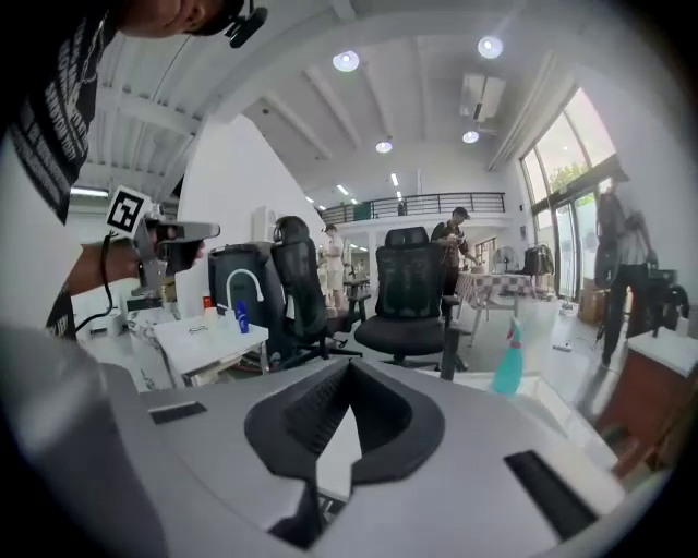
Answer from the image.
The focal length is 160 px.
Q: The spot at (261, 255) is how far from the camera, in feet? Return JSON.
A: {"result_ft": 4.0}
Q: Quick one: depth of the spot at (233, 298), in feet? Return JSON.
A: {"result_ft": 3.8}
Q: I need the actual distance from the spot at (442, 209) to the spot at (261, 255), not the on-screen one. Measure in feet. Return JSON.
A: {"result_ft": 20.2}
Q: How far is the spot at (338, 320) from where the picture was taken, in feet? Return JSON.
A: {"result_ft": 4.0}
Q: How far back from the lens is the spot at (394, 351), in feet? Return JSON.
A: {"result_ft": 2.6}
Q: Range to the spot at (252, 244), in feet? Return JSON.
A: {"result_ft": 3.8}
